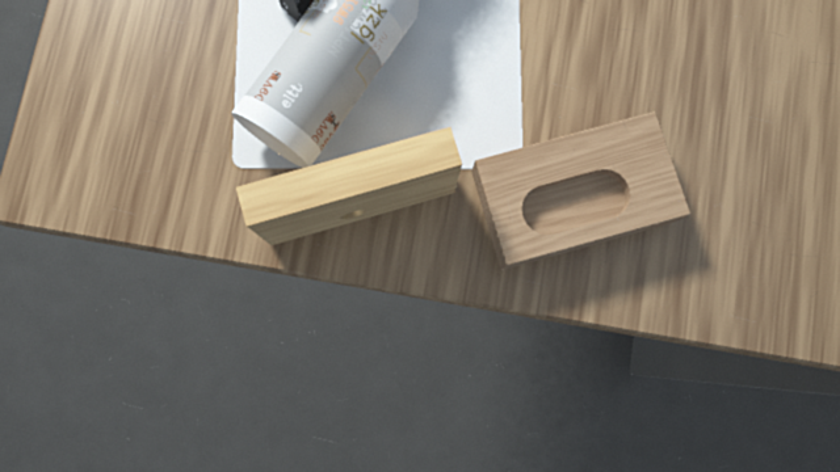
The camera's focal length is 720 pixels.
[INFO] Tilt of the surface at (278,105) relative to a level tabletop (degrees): 1°
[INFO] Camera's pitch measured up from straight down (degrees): 9°
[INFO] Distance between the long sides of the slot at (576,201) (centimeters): 3.6 cm
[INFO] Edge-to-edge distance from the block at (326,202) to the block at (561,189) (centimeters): 1.7 cm
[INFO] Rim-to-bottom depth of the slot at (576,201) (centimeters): 1.3 cm
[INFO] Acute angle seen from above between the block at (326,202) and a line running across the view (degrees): 17°
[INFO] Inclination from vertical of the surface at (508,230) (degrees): 90°
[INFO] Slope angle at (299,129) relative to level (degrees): 38°
